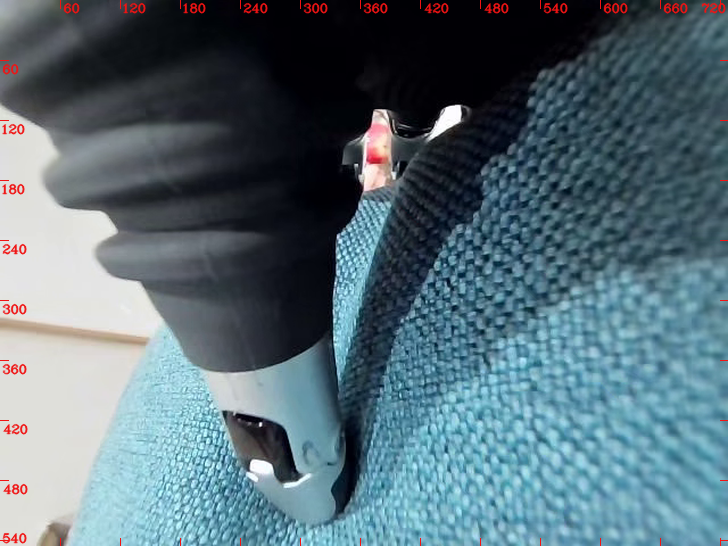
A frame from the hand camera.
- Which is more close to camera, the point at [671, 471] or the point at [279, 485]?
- the point at [671, 471]
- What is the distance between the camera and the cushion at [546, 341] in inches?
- 2.2 inches
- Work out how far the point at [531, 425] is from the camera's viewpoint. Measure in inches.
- 2.2 inches
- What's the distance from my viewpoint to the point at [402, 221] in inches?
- 3.2 inches
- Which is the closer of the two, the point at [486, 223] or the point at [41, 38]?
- the point at [41, 38]
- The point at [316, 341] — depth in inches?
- 2.6 inches
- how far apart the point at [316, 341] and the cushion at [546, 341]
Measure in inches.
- 1.6 inches
